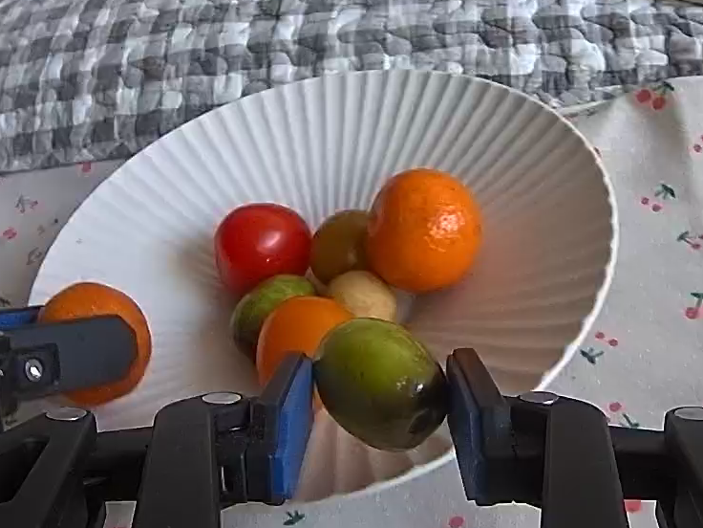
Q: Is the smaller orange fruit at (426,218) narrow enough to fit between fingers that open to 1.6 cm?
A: no
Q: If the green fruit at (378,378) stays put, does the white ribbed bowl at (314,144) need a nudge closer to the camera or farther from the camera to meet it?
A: closer
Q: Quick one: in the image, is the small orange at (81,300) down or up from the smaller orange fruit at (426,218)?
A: down
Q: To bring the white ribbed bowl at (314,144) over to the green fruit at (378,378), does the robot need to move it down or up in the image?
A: down
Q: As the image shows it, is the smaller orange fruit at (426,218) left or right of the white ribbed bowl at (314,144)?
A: right
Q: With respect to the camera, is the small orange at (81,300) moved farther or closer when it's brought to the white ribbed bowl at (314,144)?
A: farther
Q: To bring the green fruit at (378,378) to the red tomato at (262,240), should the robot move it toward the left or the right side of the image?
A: left
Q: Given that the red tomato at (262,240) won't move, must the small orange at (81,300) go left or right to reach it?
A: right
